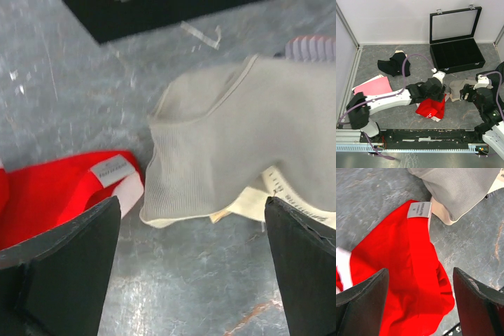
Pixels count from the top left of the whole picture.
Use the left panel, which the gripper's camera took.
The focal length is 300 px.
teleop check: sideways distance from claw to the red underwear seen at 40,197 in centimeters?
left: 15.7
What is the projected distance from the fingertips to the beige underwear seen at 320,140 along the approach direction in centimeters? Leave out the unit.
6.8
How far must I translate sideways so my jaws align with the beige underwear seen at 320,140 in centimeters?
right: 8.9
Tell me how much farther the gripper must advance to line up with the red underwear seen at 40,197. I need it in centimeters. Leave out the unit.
9.1
